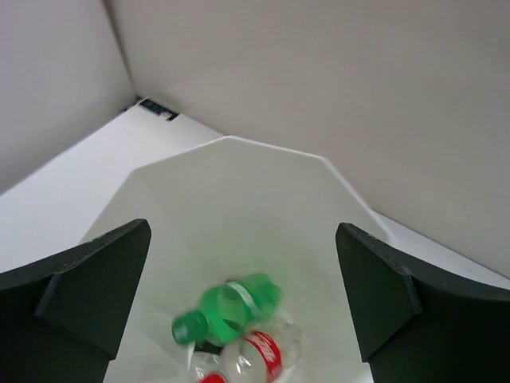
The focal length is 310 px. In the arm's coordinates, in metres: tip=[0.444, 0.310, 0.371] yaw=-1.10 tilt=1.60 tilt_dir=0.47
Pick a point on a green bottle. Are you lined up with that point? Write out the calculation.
Green bottle: pixel (231, 306)
Going straight down, the gripper lands at: (250, 377)
Error right in the image ~ -0.020 m
Error up in the image ~ 0.046 m
Image right, in the arm's axes = (cos(yaw), sin(yaw)) = (cos(-1.10), sin(-1.10)) = (0.454, -0.891)
Image up, in the arm's axes = (-sin(yaw), cos(yaw)) = (0.891, 0.454)
Move = error right * image right + error up * image up = -0.020 * (0.454, -0.891) + 0.046 * (0.891, 0.454) = (0.032, 0.039) m
New position = tip + move = (0.444, 0.310) + (0.032, 0.039) = (0.476, 0.349) m
Distance to move = sqrt(0.032**2 + 0.039**2) = 0.050 m
Lined up (within 0.02 m)? 0.050 >= 0.02, so no
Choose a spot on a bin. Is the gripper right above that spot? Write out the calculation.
Bin: pixel (234, 207)
Going straight down, the gripper lands at: (250, 377)
Error right in the image ~ -0.017 m
Error up in the image ~ 0.129 m
Image right, in the arm's axes = (cos(yaw), sin(yaw)) = (cos(-1.10), sin(-1.10)) = (0.454, -0.891)
Image up, in the arm's axes = (-sin(yaw), cos(yaw)) = (0.891, 0.454)
Move = error right * image right + error up * image up = -0.017 * (0.454, -0.891) + 0.129 * (0.891, 0.454) = (0.107, 0.074) m
New position = tip + move = (0.444, 0.310) + (0.107, 0.074) = (0.551, 0.384) m
Distance to move = sqrt(0.107**2 + 0.074**2) = 0.130 m
Lined up (within 0.02 m)? 0.130 >= 0.02, so no
